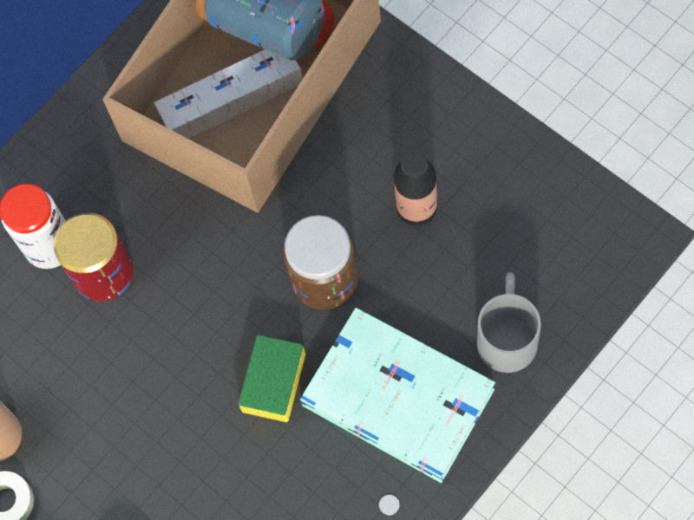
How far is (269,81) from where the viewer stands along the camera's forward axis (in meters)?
2.008

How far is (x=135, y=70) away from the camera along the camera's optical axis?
6.445ft

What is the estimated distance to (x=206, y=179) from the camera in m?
1.992

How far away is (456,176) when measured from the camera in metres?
2.000

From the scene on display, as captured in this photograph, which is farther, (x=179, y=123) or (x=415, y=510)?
(x=179, y=123)

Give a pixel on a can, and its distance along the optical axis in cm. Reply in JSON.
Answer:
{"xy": [93, 256], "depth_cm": 187.4}

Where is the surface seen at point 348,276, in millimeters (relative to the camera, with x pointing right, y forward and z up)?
(2, 1886, -19)

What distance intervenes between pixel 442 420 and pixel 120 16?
1138 millimetres

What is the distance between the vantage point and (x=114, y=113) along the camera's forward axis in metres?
1.959

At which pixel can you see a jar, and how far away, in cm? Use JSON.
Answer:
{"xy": [320, 262], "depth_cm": 184.7}

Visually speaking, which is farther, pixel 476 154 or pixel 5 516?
pixel 476 154

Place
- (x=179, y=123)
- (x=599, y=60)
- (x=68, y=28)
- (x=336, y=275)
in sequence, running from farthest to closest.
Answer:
(x=599, y=60), (x=68, y=28), (x=179, y=123), (x=336, y=275)

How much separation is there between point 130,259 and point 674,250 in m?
0.652

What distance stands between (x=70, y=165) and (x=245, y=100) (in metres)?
0.232

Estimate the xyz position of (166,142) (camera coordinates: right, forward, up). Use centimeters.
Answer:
(-21.5, 194.7, 14.0)

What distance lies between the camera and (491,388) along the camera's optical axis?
187.4 cm

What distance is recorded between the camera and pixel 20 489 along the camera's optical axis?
73.96 inches

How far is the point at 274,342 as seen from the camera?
190.3 centimetres

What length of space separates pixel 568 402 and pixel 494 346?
2.389ft
